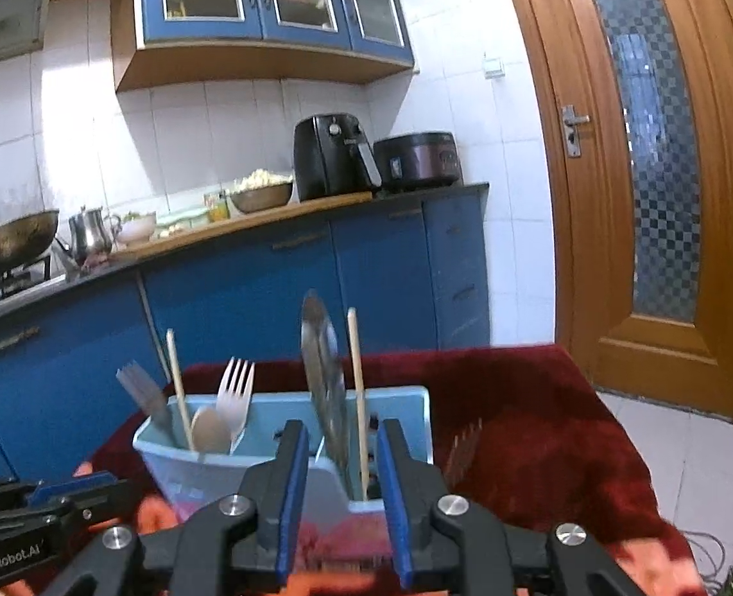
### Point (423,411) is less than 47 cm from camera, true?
Yes

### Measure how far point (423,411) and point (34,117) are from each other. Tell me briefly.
It's about 128.7 cm.

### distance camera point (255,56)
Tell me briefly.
Roughly 103.8 cm.

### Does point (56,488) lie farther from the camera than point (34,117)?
No

